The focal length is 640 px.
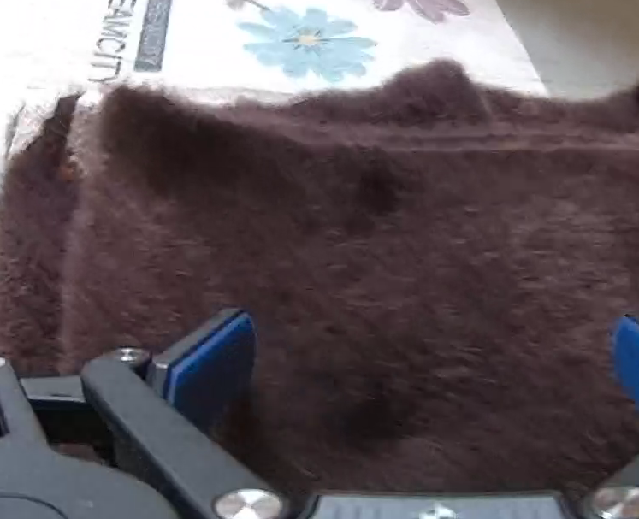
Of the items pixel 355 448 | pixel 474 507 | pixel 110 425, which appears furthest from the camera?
pixel 355 448

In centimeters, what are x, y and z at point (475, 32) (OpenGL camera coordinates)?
(9.2, 13.7, -35.8)

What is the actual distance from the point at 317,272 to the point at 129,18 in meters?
0.195

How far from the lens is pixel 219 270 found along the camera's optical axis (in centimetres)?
19.1

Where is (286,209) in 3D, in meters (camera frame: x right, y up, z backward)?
(-0.011, 0.016, -0.208)

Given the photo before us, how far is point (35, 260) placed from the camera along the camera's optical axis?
192mm

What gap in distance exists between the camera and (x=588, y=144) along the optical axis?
0.777 ft

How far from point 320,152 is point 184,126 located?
4.9cm

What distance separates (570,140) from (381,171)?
8.2 cm

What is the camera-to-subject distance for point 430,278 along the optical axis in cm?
19.2

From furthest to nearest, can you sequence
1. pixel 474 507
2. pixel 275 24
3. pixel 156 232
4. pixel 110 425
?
pixel 275 24, pixel 156 232, pixel 110 425, pixel 474 507

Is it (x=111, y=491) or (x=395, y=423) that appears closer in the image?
(x=111, y=491)

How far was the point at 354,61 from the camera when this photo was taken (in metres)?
0.314

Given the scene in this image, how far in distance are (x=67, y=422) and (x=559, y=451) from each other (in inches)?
4.77

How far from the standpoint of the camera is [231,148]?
215mm

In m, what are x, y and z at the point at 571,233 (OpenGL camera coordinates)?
(0.085, 0.008, -0.204)

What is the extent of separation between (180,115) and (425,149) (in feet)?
0.292

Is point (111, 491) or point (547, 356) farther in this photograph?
point (547, 356)

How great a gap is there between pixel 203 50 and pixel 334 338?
0.182 meters

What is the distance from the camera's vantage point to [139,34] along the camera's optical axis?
297mm

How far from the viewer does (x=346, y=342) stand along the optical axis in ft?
0.585

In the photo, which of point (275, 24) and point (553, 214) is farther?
point (275, 24)

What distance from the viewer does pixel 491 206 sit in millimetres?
211
